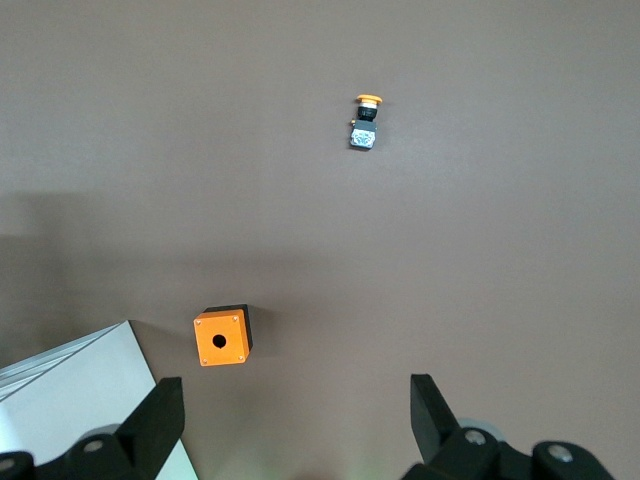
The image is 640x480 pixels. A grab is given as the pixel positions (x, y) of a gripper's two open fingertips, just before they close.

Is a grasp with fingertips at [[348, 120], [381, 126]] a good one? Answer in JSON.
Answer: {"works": true}

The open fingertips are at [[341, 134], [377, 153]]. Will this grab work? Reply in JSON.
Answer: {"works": true}

